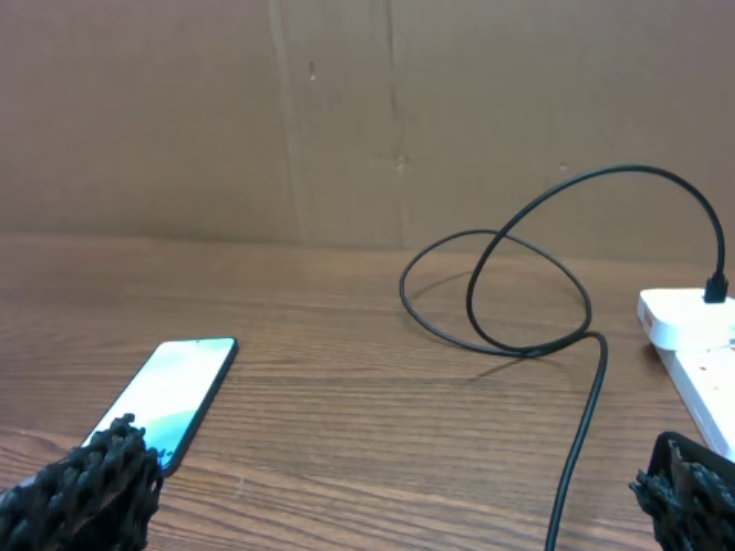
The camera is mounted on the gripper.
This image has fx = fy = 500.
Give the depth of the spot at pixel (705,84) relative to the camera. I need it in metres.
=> Estimated at 0.463 metres.
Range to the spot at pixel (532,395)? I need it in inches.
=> About 14.6 inches from the camera.
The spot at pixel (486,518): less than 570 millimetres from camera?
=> Yes
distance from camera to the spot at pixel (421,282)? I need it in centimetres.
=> I'd estimate 56.3 centimetres.
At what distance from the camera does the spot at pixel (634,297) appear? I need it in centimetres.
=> Its depth is about 48.4 centimetres.
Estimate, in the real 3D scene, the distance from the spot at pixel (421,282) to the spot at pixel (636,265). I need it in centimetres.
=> Just about 24.8 centimetres.
